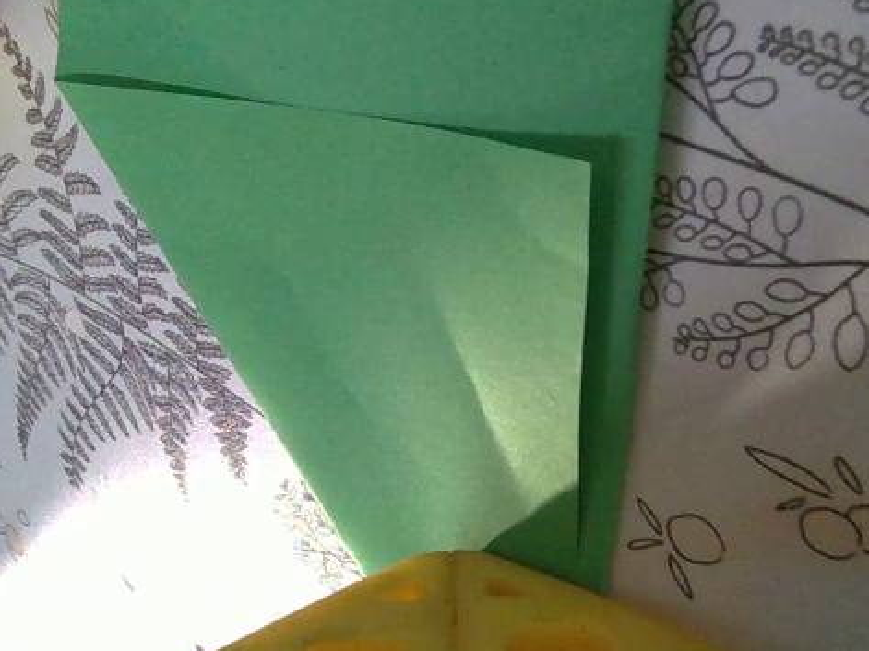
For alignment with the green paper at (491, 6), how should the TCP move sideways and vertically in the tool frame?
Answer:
0.3 cm to the right, then 6.9 cm up
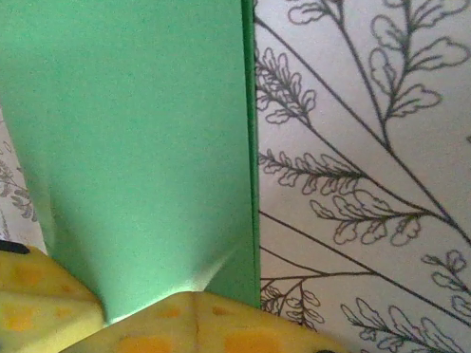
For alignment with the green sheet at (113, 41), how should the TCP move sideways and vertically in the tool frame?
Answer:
1.8 cm to the left, then 6.3 cm up
